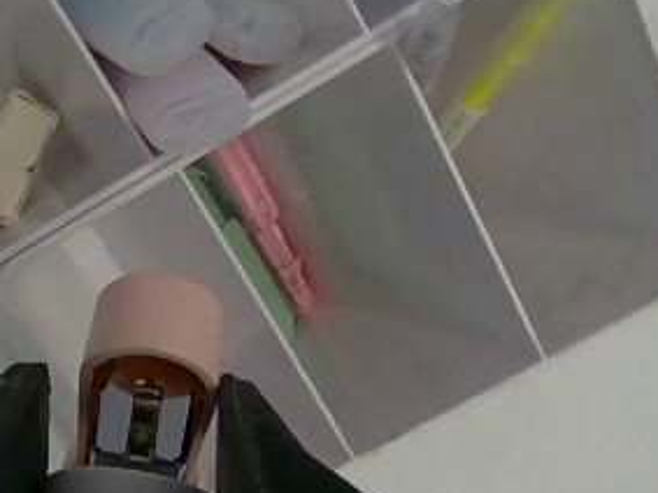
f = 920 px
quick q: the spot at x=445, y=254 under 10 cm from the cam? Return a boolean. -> false
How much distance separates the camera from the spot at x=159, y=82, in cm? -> 19.3 cm
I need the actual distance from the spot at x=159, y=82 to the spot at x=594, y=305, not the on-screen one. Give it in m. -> 0.130 m
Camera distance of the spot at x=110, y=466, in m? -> 0.097 m
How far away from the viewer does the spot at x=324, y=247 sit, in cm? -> 29.4 cm
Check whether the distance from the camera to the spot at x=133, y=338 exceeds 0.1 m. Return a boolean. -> true
